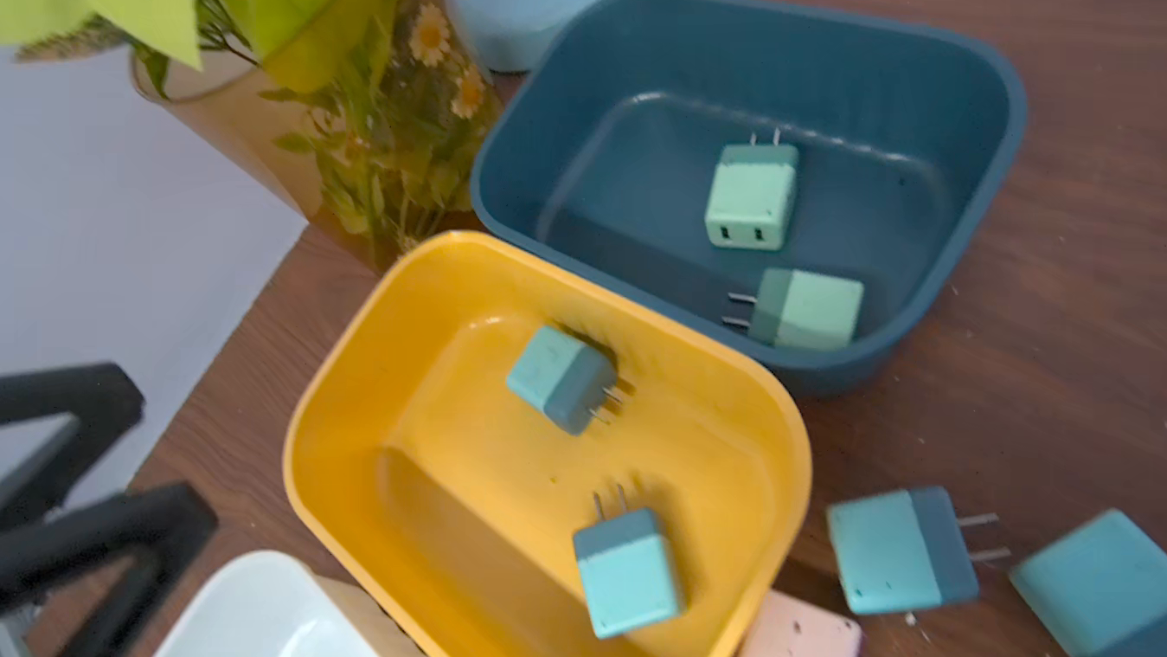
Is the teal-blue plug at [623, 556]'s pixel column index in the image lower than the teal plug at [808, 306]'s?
Yes.

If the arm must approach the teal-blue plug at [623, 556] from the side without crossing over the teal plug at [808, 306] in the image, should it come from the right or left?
Left.

